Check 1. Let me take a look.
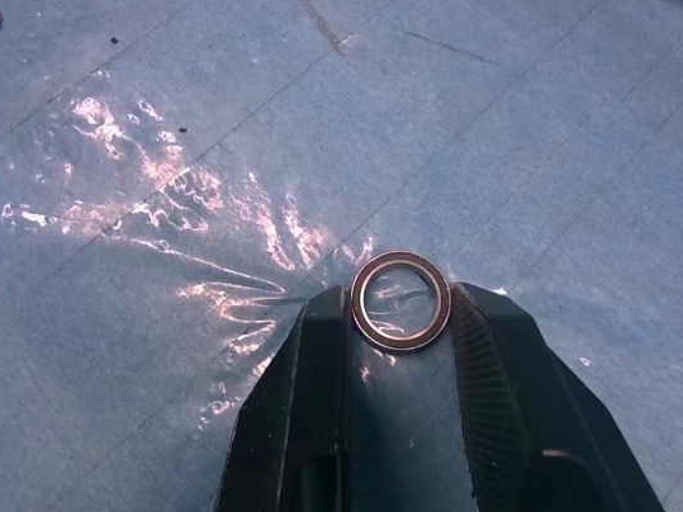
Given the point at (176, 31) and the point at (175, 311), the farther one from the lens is the point at (176, 31).
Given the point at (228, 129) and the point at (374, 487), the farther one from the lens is the point at (228, 129).
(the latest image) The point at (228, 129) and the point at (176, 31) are 3.3 cm apart.
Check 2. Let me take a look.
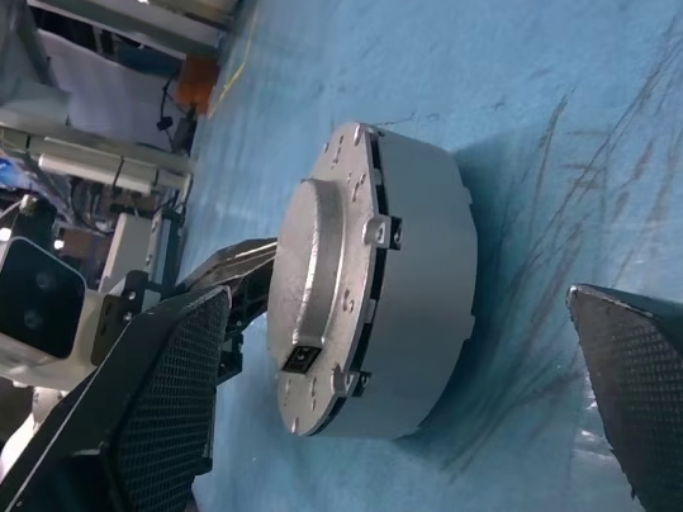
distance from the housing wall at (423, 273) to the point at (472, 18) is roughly 10.5 cm
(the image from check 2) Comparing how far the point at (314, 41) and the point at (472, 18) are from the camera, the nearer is the point at (472, 18).
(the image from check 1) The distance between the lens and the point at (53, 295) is 10.4 cm.
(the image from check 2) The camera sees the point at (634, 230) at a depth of 10.5 cm.
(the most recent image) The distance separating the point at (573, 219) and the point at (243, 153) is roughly 45.3 cm.
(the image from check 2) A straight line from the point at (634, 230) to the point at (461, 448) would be 7.2 cm long.
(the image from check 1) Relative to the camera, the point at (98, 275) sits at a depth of 10.5 cm.
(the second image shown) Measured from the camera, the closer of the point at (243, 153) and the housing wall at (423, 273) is the housing wall at (423, 273).
